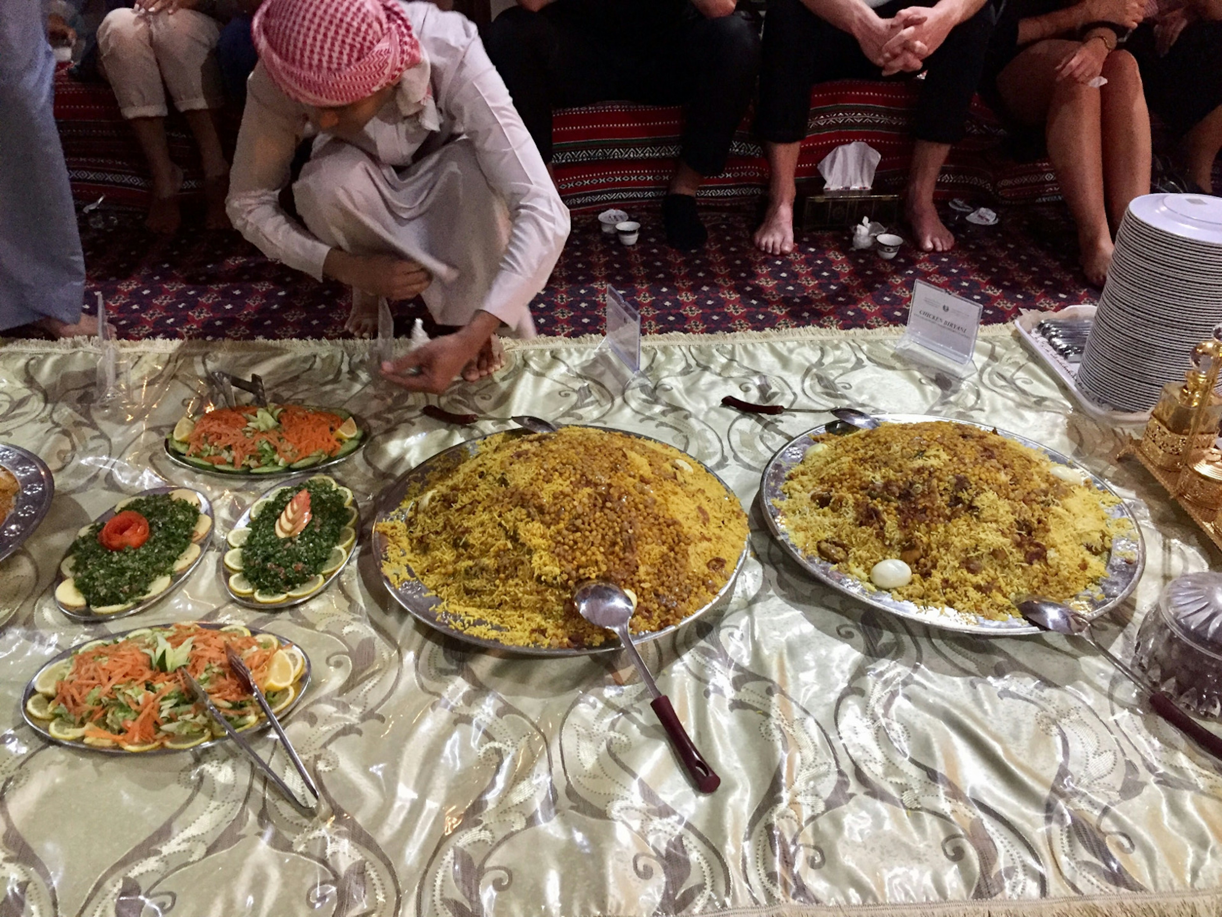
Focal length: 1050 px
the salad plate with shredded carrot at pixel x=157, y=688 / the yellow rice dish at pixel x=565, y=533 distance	1.8 ft
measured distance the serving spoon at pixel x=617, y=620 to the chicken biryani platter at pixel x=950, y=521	1.6 ft
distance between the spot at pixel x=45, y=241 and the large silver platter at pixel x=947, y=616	6.3 ft
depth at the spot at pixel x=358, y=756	4.3 ft
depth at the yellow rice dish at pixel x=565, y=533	4.6 ft
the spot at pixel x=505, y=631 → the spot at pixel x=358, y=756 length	0.8 ft
